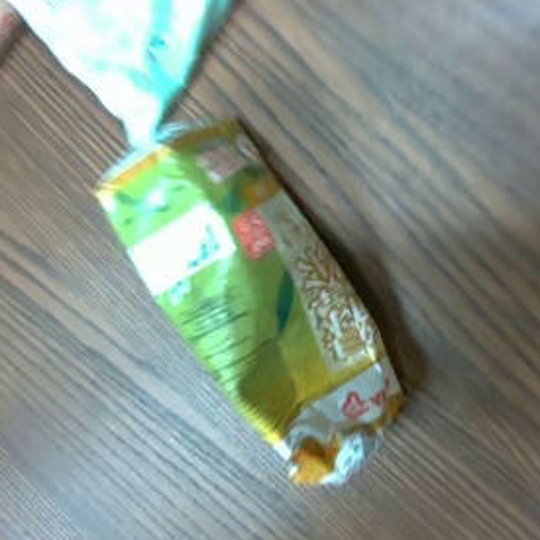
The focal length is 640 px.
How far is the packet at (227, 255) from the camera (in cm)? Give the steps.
Actual size ≈ 13.5 cm
Edge pixels: (152, 147), (368, 456)
Size in pixels = √((368 − 152)² + (456 − 147)²) = 377 px
Depth = focal length × actual size / size in pixels = 640 × 13.5 / 377 = 22.9 cm
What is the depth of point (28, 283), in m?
0.321
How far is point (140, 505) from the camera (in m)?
0.331
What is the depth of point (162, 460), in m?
0.316
